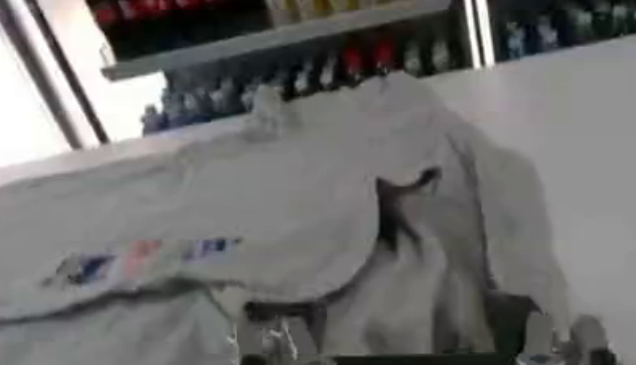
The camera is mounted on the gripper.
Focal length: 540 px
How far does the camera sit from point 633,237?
about 0.261 m

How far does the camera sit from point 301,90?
about 1.371 m

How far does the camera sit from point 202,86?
about 1.628 m

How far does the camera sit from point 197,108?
about 1.448 m

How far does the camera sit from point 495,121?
about 0.425 m

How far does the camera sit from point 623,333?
about 0.213 m

